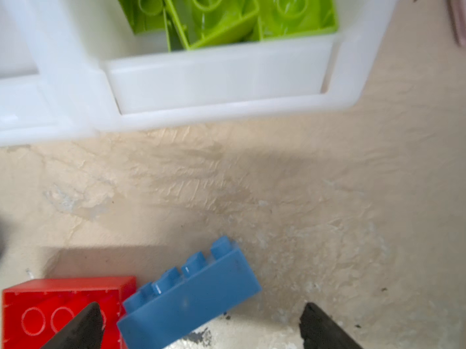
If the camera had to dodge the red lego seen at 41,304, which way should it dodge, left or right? right
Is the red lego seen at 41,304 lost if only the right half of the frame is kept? yes
